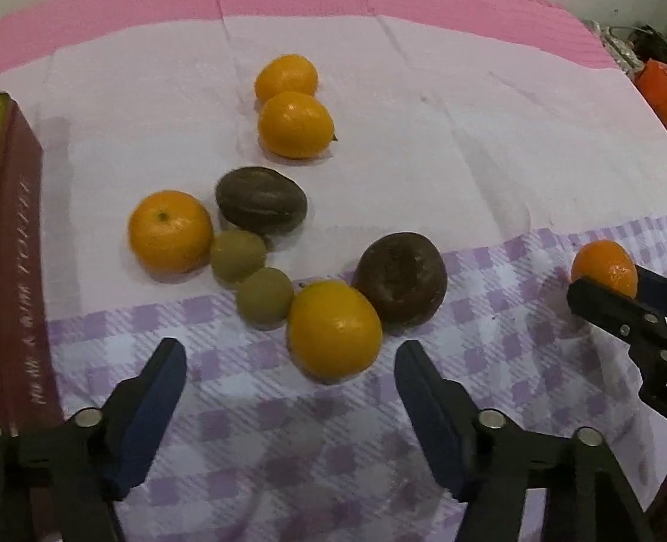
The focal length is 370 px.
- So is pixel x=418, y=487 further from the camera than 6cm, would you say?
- yep
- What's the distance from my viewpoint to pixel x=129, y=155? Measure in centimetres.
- 17.9cm
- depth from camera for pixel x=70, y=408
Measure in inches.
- 4.9in
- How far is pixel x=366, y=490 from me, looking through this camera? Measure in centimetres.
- 13.9cm
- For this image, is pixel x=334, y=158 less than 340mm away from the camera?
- yep
